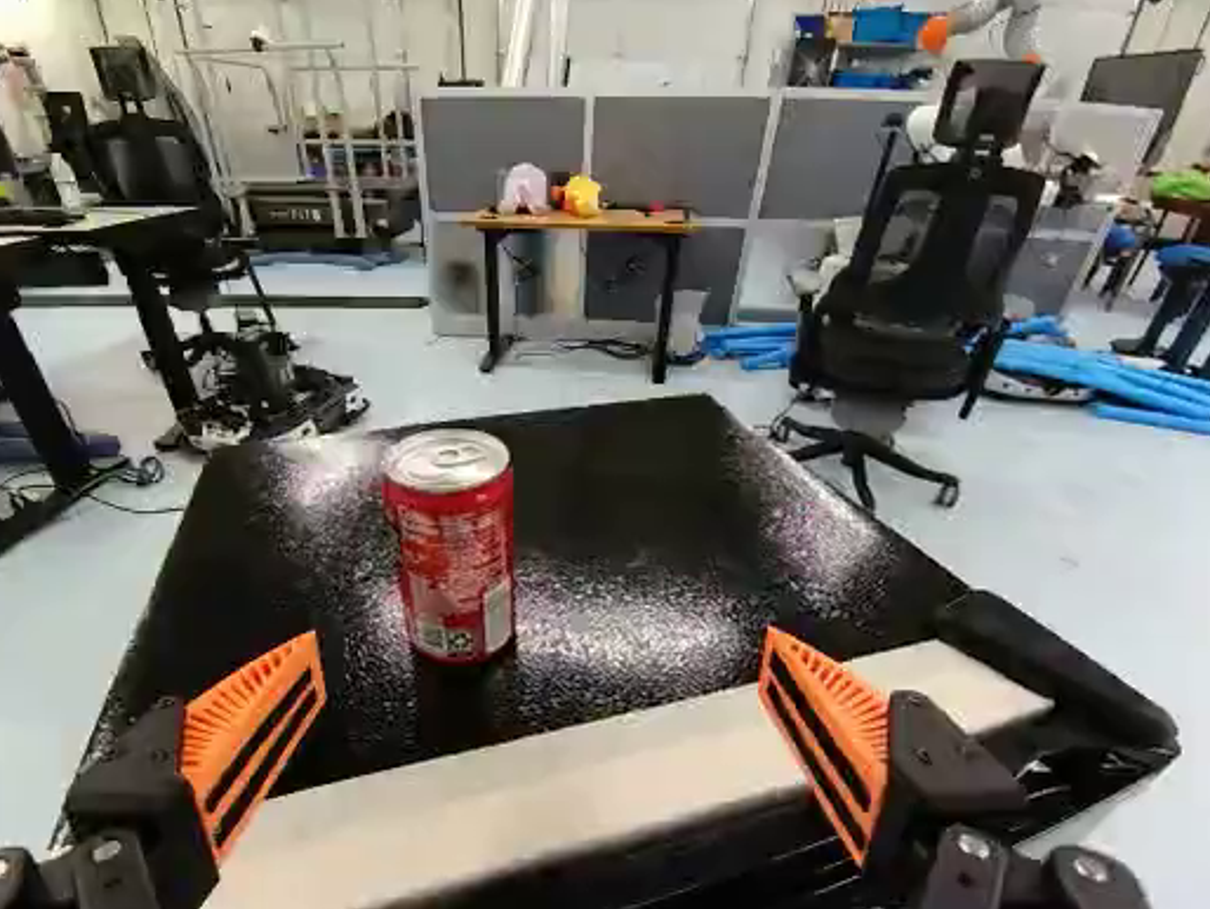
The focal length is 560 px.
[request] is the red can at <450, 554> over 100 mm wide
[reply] no
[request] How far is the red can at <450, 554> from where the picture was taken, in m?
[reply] 0.249 m
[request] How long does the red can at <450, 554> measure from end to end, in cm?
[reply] 11.5 cm
